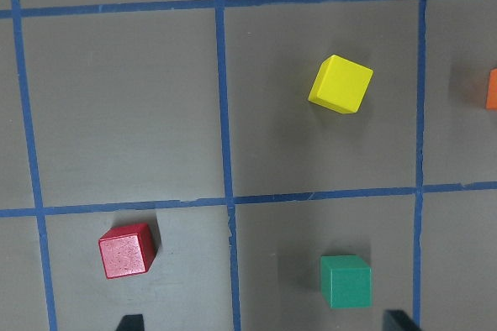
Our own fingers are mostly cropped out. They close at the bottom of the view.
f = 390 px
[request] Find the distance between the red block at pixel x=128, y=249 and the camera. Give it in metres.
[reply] ~0.450m.
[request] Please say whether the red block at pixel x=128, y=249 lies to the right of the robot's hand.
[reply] No.
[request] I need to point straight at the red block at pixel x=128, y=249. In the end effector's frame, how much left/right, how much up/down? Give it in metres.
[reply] 0.132m left, 0.053m down.
